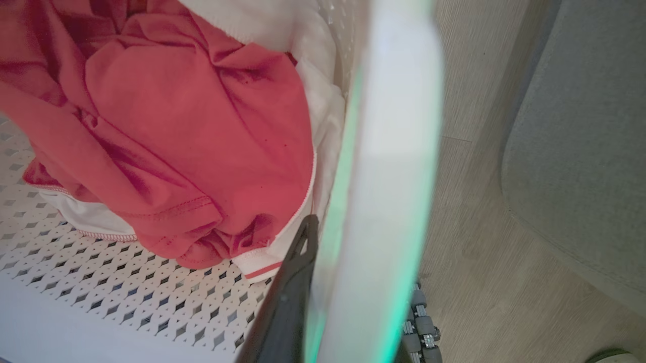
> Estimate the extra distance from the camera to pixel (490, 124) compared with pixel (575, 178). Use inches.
It's 7.4 inches deeper.
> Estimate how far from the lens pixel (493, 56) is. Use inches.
Close to 13.5 inches.
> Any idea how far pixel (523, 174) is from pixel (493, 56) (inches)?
Just about 8.3 inches.
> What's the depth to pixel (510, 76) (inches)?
Looks like 13.6 inches.
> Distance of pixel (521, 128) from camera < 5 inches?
no
